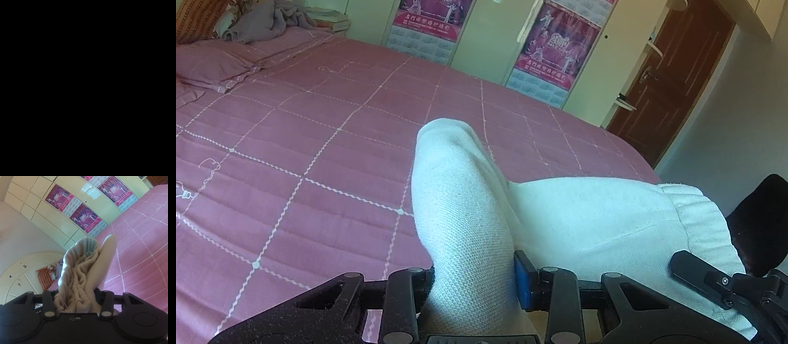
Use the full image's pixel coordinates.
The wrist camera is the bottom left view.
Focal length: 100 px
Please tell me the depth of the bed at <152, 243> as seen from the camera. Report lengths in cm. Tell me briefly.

From the viewpoint of this photo, the bed at <152, 243> is 33.0 cm away.

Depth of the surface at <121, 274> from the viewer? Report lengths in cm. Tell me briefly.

Along the camera's viewing axis, the surface at <121, 274> is 39.0 cm out.

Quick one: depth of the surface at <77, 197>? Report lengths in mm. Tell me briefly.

Looking through the camera, the surface at <77, 197> is about 1409 mm away.

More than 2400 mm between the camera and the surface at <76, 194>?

No.

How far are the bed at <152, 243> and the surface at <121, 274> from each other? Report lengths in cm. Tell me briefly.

Between the bed at <152, 243> and the surface at <121, 274>, the distance is 19.3 cm.

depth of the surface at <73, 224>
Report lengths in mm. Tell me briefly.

The surface at <73, 224> has a depth from the camera of 1715 mm.

